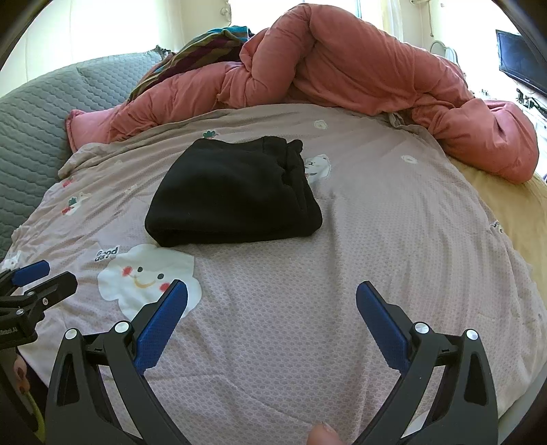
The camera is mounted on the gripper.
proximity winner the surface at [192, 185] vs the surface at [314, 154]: surface at [192, 185]
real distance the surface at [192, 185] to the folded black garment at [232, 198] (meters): 0.052
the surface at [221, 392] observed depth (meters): 0.109
